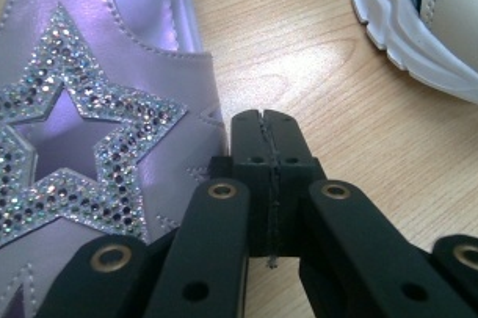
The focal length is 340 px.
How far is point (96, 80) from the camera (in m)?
0.093
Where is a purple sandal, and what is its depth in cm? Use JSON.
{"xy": [90, 133], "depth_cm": 9.2}
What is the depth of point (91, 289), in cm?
5.3
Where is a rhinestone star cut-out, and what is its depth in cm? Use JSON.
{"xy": [101, 202], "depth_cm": 9.0}
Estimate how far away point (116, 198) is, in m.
0.092
